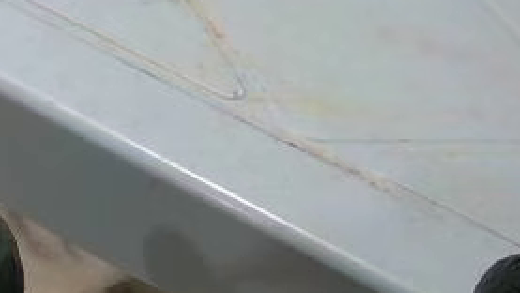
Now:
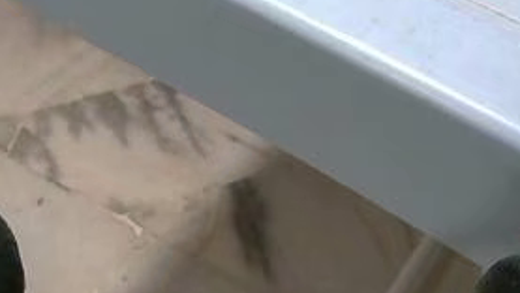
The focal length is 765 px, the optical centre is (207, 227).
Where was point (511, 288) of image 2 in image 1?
on the gripper
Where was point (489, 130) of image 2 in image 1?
out of view
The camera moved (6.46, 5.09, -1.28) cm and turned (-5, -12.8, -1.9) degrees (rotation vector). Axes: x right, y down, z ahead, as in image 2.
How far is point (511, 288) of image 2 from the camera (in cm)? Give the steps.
In image 1: it moves with the camera, so can't triangulate
Depth by eye ≈ 9.5 cm
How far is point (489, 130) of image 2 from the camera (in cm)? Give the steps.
In image 1: out of view, so can't triangulate
Depth by eye ≈ 15.9 cm
